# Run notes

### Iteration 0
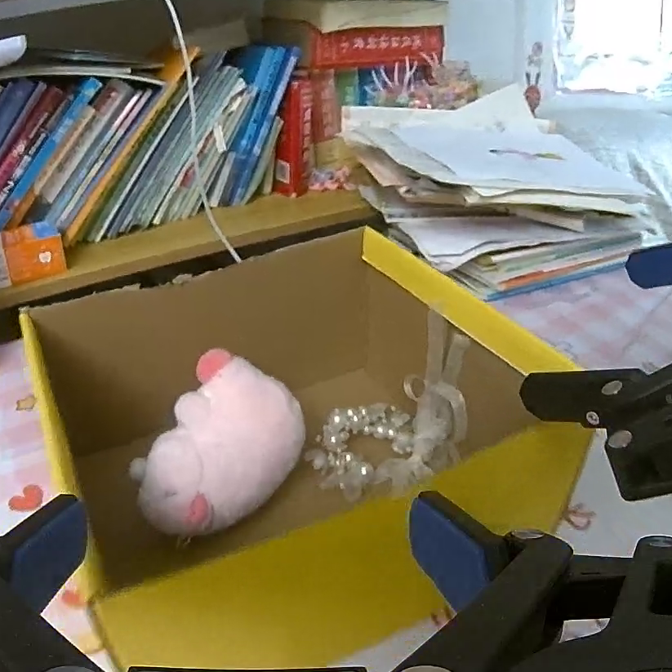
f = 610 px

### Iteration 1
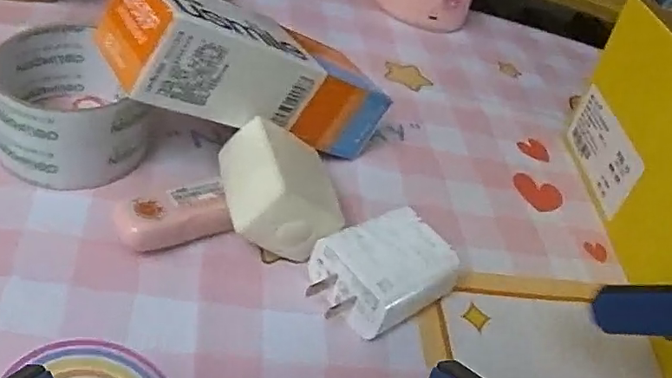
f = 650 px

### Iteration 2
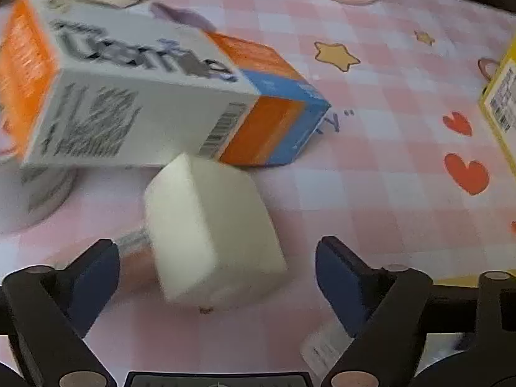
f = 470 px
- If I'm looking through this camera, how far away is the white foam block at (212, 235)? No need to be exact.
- 6 inches
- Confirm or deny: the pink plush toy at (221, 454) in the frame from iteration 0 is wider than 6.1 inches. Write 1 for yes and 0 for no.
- 0
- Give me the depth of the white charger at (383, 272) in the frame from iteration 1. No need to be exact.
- 10 inches
